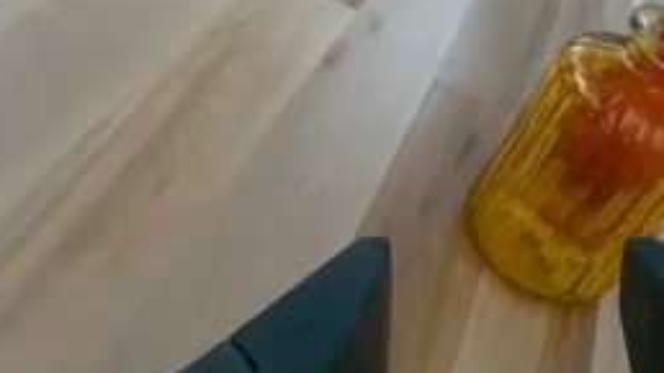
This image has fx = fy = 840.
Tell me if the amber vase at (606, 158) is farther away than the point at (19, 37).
Nope.

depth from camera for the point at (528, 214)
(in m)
0.264 m.

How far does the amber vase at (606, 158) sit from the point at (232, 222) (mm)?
114 mm.

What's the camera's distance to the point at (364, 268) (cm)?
9.4 cm.

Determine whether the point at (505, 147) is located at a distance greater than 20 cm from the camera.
Yep.

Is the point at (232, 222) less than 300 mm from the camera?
Yep.

